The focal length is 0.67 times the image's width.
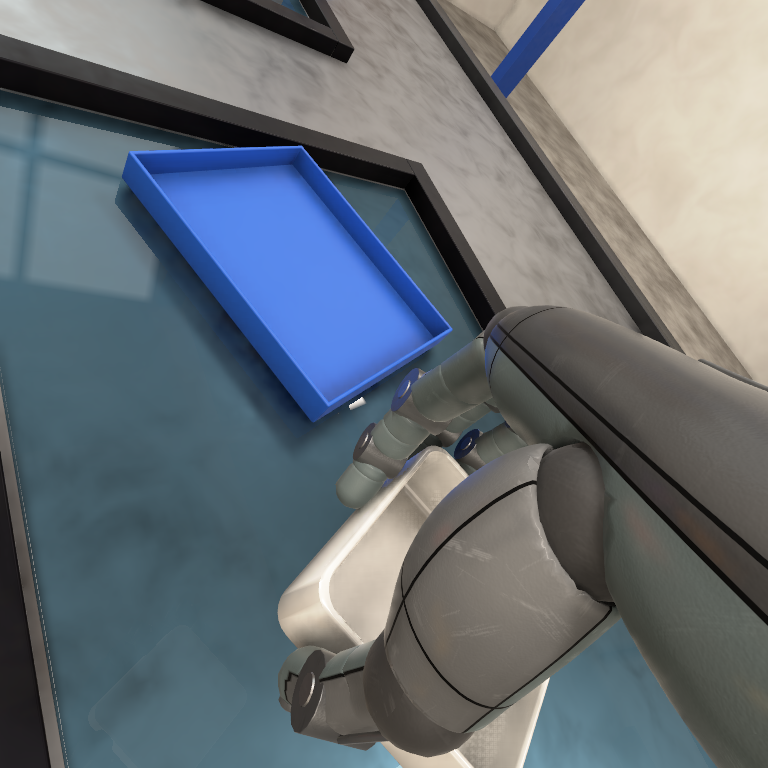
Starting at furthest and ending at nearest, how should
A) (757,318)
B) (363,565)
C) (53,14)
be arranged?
(757,318) > (53,14) > (363,565)

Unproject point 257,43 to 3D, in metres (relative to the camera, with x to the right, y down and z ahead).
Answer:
(-0.183, -0.493, 0.758)

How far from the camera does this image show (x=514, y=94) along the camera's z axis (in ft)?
16.54

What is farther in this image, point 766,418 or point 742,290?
point 742,290

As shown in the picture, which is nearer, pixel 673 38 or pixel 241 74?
pixel 241 74

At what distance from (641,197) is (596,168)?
0.59 m

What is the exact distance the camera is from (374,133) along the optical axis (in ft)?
2.69

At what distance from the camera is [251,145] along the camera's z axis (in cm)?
60.2

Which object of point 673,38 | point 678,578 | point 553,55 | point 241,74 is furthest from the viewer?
point 553,55

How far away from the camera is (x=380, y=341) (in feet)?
1.78

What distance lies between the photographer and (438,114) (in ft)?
3.38

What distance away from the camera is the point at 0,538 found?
263 millimetres

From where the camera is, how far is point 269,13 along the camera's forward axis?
0.78 metres

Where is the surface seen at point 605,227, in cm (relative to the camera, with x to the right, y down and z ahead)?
(186.0, -131.4, 439.8)

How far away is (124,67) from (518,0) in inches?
269.33

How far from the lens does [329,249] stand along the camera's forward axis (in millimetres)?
577

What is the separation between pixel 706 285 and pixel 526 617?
216.85 inches

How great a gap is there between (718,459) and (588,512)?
0.02 meters

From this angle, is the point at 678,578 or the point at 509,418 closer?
the point at 678,578

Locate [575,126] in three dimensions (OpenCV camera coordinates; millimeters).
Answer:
(2003, -2693, 5477)

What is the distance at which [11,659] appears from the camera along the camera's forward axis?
0.24 metres

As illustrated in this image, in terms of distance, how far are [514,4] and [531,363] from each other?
7328 millimetres

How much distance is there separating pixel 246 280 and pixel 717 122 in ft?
18.08
